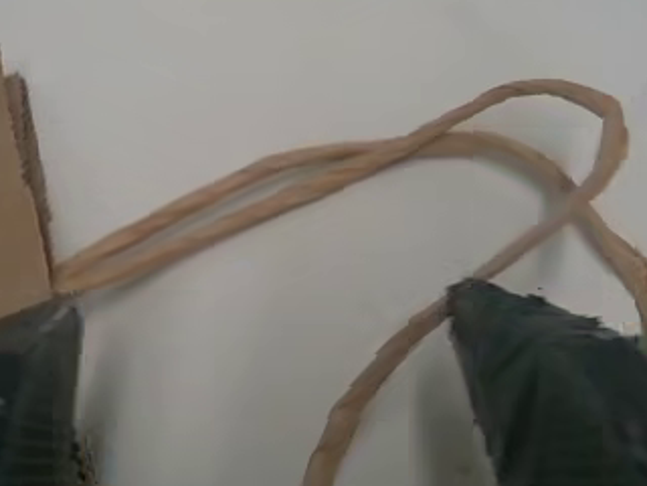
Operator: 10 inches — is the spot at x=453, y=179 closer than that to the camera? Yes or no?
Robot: Yes.
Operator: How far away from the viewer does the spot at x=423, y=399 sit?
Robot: The camera is 4.8 inches from the spot at x=423, y=399.
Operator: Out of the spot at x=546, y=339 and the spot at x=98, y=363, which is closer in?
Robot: The spot at x=546, y=339 is nearer the lens.
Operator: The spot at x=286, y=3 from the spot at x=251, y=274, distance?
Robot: Roughly 2.9 inches in a straight line.
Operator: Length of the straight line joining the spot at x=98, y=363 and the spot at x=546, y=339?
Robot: 3.1 inches
